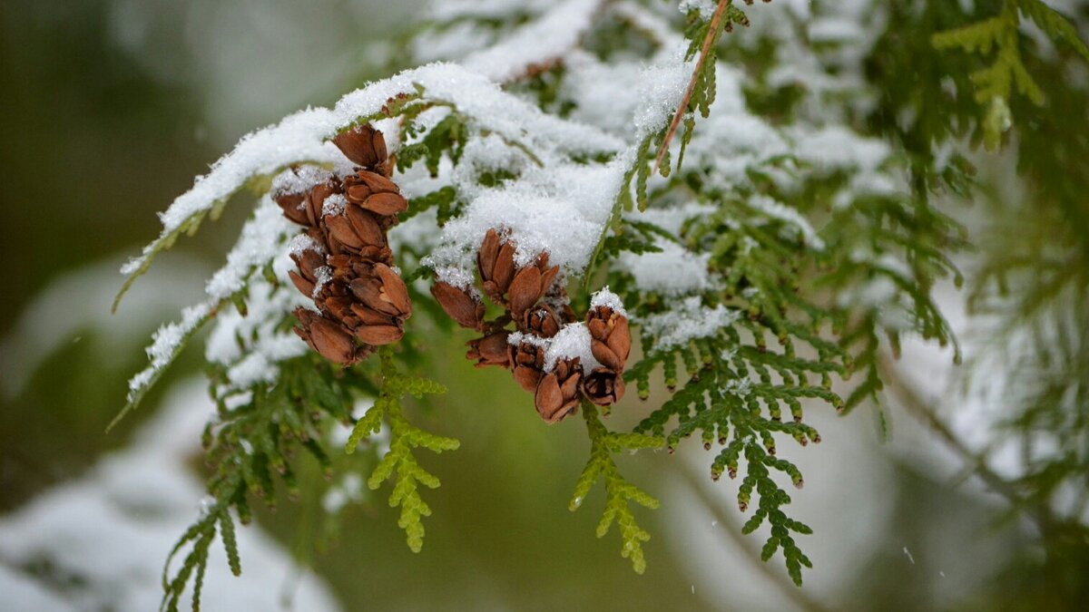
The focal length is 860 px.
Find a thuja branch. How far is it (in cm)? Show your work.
Position in the image: (401, 448)
Opposite edges: (387, 347), (414, 550)
Size in pixels = √((414 - 387)² + (550 - 347)²) = 205 px
Actual size ≈ 3.4 cm
Distance = focal length · actual size / size in pixels = 860 · 3.4 / 205 = 14.3 cm
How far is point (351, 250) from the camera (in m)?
0.142
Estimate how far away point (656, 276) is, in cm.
18.1
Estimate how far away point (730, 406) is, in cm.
15.6
